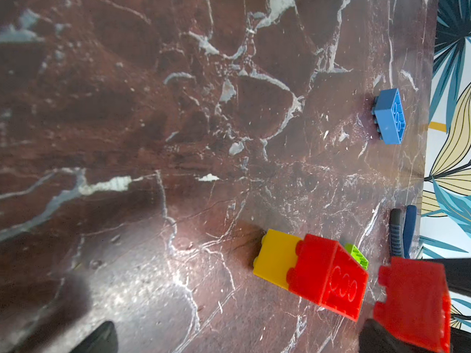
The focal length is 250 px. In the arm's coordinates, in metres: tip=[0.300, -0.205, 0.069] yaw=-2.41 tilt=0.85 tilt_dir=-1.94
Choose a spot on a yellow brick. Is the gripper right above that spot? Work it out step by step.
Yellow brick: pixel (276, 259)
Spot straight below the gripper: (168, 283)
Error right in the picture ≈ 0.067 m
Error up in the picture ≈ -0.001 m
Picture right, in the arm's axes = (cos(yaw), sin(yaw)) = (cos(-2.41), sin(-2.41)) = (-0.744, -0.668)
Picture up, in the arm's axes = (-sin(yaw), cos(yaw)) = (0.668, -0.744)
Move = error right × picture right + error up × picture up = 0.067 × (-0.744, -0.668) + (-0.001) × (0.668, -0.744) = (-0.051, -0.044) m
Target = tip + move = (0.300, -0.205) + (-0.051, -0.044) = (0.249, -0.249) m
Length of the move = √((-0.051)² + (-0.044)²) = 0.067 m
Lined up (within 0.02 m)? 0.067 ≥ 0.02, so no
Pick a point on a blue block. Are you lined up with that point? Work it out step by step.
Blue block: pixel (389, 114)
Spot straight below the gripper: (168, 283)
Error right in the picture ≈ 0.285 m
Error up in the picture ≈ 0.111 m
Picture right, in the arm's axes = (cos(yaw), sin(yaw)) = (cos(-2.41), sin(-2.41)) = (-0.744, -0.668)
Picture up, in the arm's axes = (-sin(yaw), cos(yaw)) = (0.668, -0.744)
Move = error right × picture right + error up × picture up = 0.285 × (-0.744, -0.668) + 0.111 × (0.668, -0.744) = (-0.138, -0.273) m
Target = tip + move = (0.300, -0.205) + (-0.138, -0.273) = (0.162, -0.478) m
Length of the move = √((-0.138)² + (-0.273)²) = 0.306 m
Lined up (within 0.02 m)? 0.306 ≥ 0.02, so no
